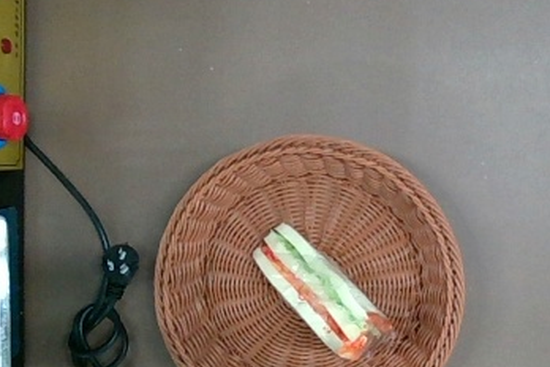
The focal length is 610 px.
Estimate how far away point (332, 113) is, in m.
0.611
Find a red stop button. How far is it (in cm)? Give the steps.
Location: (10, 114)
Edge pixels: (8, 94), (8, 139)
Apparent size = 139 - 94 = 45 px
True size: about 4.1 cm
Depth = focal length * true size / apparent size = 610 * 4.1 / 45 = 55.6 cm
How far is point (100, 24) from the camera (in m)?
0.605
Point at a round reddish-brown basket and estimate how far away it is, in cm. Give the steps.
Location: (241, 347)
Edge pixels: (155, 287), (463, 287)
Apparent size = 463 - 155 = 308 px
True size: about 29.1 cm
Depth = focal length * true size / apparent size = 610 * 29.1 / 308 = 57.6 cm
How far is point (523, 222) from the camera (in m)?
0.620
